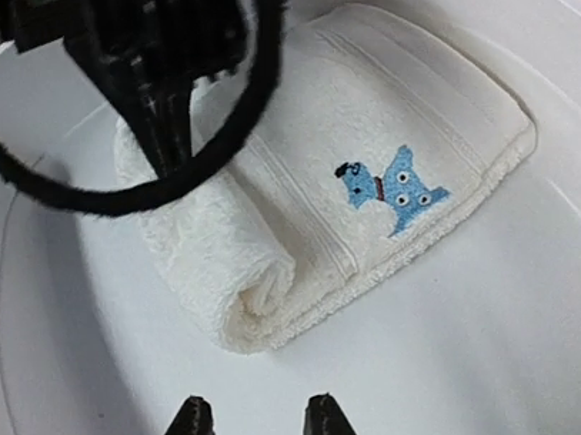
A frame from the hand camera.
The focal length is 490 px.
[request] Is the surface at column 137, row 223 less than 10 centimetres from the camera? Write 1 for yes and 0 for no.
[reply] 0
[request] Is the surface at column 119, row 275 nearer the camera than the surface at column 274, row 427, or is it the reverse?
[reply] the surface at column 274, row 427
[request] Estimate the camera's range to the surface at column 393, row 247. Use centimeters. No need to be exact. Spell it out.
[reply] twenty centimetres
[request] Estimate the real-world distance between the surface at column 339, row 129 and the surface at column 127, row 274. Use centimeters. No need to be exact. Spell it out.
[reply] twelve centimetres
